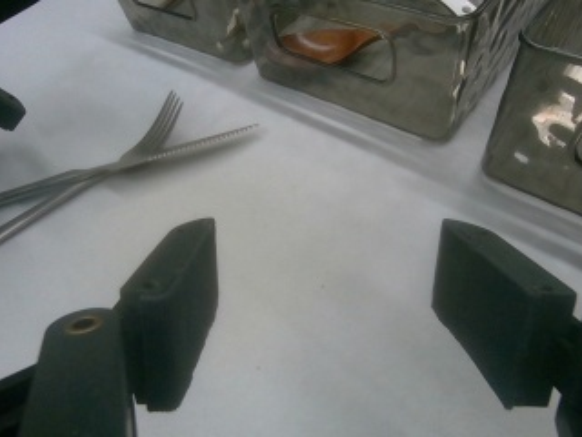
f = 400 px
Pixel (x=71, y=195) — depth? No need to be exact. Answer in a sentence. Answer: In this image, the depth of pixel (x=71, y=195) is roughly 26 centimeters.
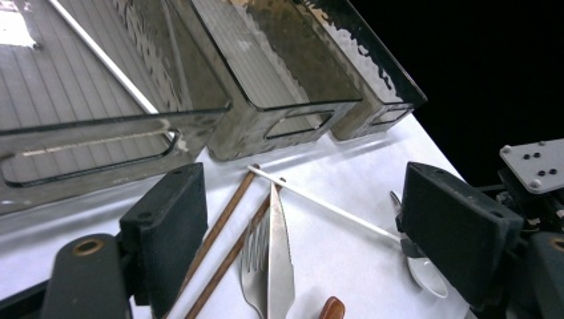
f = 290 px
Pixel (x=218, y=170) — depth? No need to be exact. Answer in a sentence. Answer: In this image, the depth of pixel (x=218, y=170) is roughly 25 centimeters.
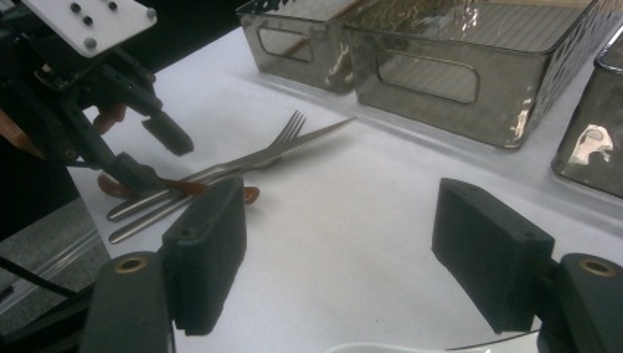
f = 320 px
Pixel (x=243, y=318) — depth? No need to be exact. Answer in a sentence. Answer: In this image, the depth of pixel (x=243, y=318) is roughly 19 centimeters.
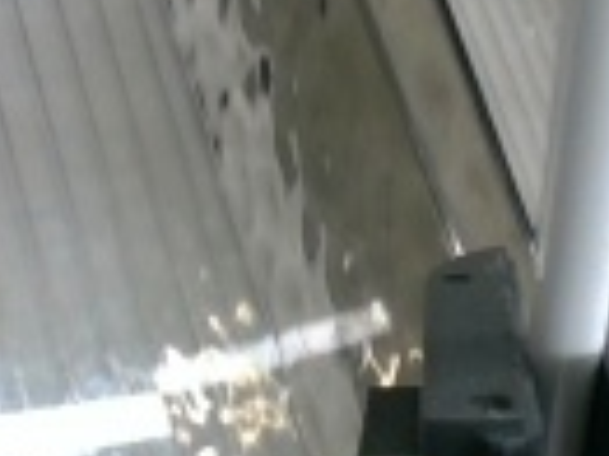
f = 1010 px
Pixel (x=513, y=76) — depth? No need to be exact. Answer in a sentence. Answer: In this image, the depth of pixel (x=513, y=76) is roughly 33 centimeters.
